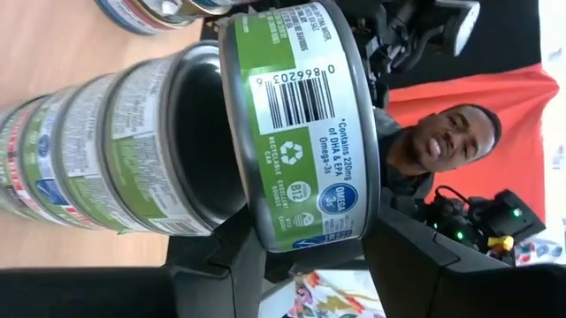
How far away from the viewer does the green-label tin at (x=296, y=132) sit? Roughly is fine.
0.07 m
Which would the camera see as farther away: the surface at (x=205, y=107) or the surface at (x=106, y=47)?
the surface at (x=106, y=47)
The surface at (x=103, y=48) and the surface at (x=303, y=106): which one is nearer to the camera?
the surface at (x=303, y=106)
